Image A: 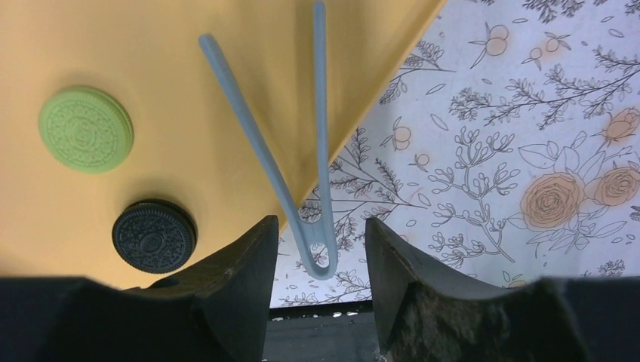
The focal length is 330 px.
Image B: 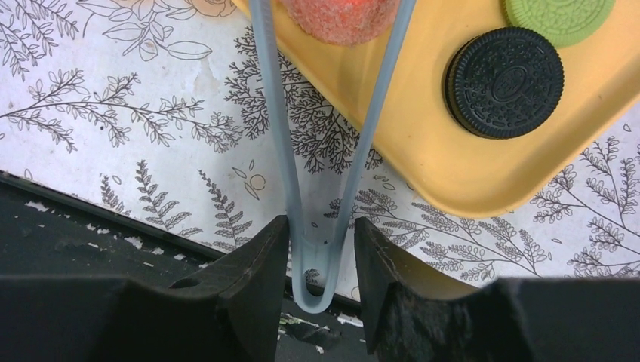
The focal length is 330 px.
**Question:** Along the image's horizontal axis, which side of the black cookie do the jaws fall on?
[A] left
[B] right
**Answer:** [A]

